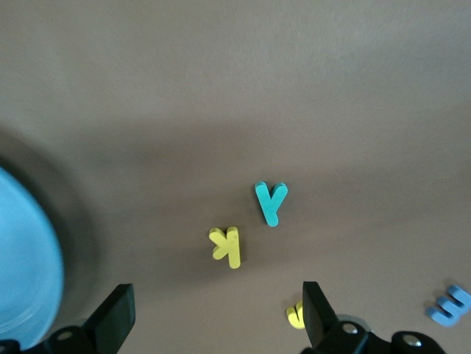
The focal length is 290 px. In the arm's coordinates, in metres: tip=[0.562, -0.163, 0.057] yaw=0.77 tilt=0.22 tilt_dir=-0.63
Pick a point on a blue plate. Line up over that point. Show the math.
Blue plate: at (32, 265)
Spot straight below the gripper: (221, 238)
Offset right in the picture ~ -0.146 m
Offset up in the picture ~ -0.016 m
Picture right, in the arm's axes = (cos(yaw), sin(yaw)) = (cos(0.77), sin(0.77)) = (0.718, 0.696)
Picture up, in the arm's axes = (-sin(yaw), cos(yaw)) = (-0.696, 0.718)
Move = offset right * picture right + offset up * picture up = -0.146 * (0.718, 0.696) + (-0.016) * (-0.696, 0.718) = (-0.094, -0.113) m
New position = tip + move = (0.562, -0.163) + (-0.094, -0.113) = (0.468, -0.276) m
Length of the move = sqrt((-0.094)**2 + (-0.113)**2) = 0.147 m
Lined up already (within 0.02 m)? 0.147 >= 0.02, so no
